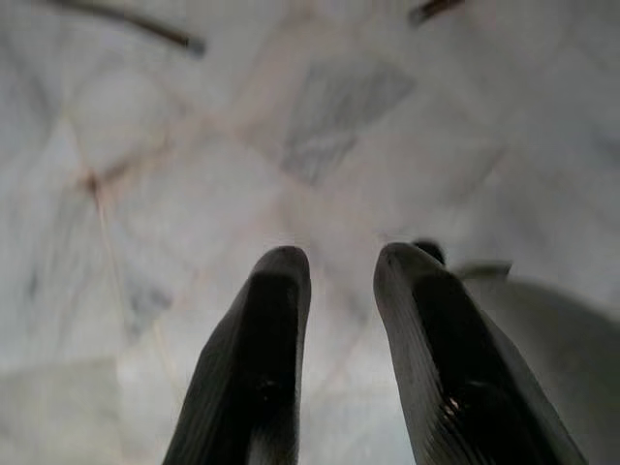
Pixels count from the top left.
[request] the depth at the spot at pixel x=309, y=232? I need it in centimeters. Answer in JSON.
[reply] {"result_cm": 64.9}
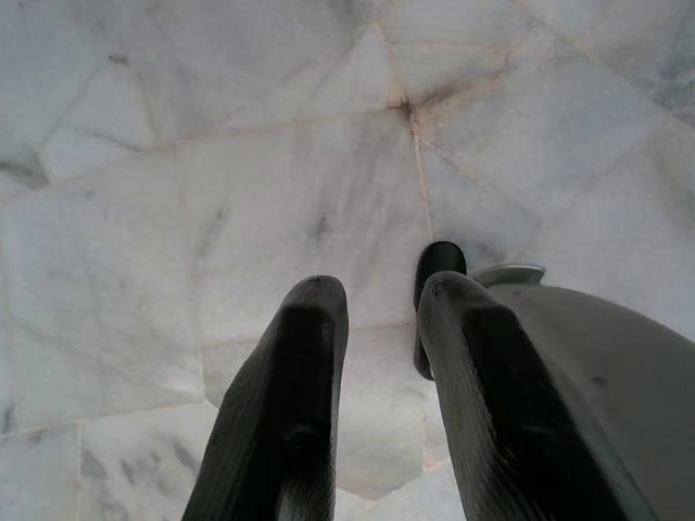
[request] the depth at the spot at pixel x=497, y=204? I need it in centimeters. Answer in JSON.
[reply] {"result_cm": 62.7}
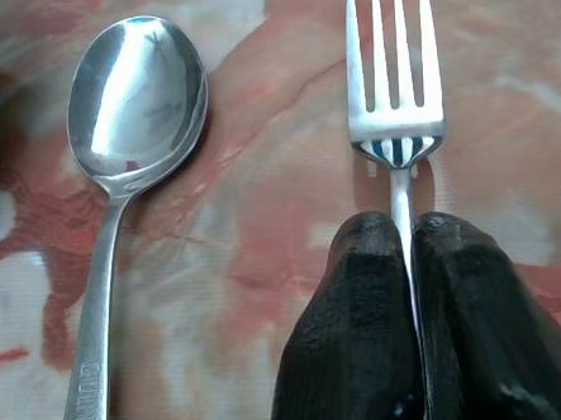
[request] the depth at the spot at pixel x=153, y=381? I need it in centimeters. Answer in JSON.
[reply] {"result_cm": 10.2}
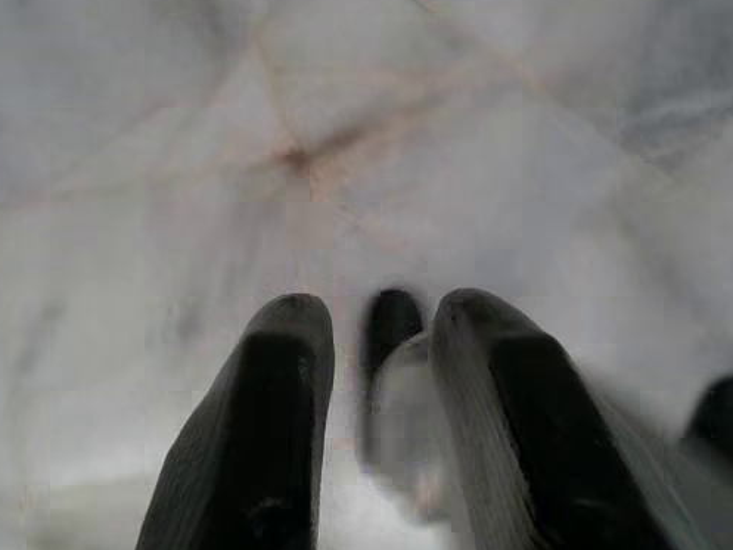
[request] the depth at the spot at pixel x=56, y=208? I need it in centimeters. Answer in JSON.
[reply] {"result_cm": 63.8}
